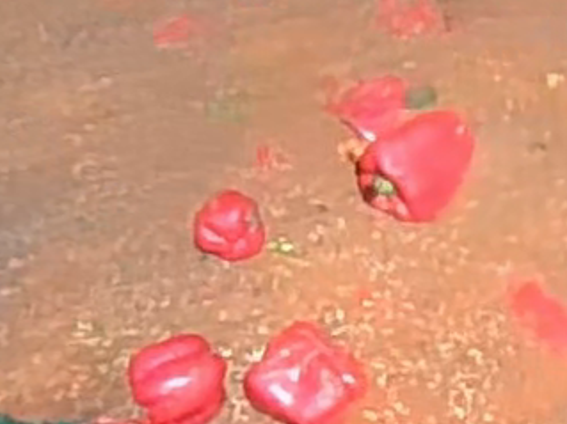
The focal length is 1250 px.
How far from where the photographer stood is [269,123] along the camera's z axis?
1.547 m

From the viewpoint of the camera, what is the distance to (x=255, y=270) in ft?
4.682

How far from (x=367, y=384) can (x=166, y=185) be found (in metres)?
0.379

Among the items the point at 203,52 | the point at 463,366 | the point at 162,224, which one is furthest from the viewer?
the point at 203,52

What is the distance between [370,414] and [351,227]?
0.245 meters

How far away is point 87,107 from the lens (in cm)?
160.0

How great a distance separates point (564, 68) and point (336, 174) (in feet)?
1.059

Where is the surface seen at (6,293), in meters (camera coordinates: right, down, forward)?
(-0.304, 0.089, 1.438)

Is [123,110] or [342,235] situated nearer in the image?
[342,235]

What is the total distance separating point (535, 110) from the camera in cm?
151.8

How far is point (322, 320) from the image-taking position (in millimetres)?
1370

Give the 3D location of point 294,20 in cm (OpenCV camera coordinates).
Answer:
(1.4, -25.4, 165.7)

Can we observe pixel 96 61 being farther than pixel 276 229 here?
Yes

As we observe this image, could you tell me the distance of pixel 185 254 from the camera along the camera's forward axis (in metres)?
1.448

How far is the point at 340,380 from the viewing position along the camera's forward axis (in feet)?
4.135

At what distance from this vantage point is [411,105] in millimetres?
1546

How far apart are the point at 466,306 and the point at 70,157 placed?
0.516m

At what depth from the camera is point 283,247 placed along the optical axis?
143.9 cm

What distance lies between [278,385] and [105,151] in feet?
1.395

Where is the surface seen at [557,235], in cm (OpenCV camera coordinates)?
(31.1, 2.7, 140.6)

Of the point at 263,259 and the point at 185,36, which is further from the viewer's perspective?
the point at 185,36

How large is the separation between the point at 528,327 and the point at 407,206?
200mm

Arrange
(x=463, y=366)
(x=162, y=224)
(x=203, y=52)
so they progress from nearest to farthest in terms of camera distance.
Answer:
1. (x=463, y=366)
2. (x=162, y=224)
3. (x=203, y=52)
